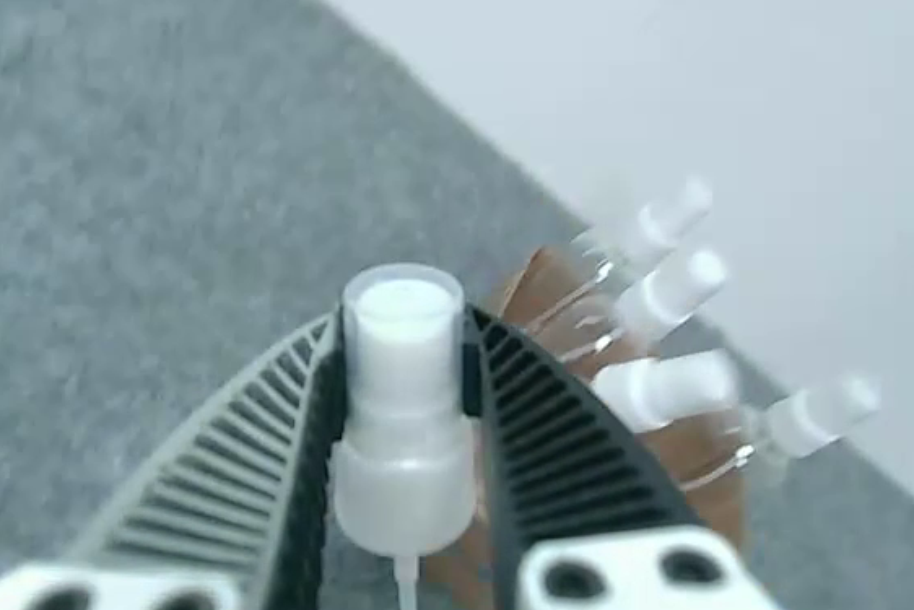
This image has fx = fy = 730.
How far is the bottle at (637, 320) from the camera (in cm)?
27.8
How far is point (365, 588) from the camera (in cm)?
26.9
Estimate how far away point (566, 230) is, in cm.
48.5
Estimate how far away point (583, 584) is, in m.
0.08
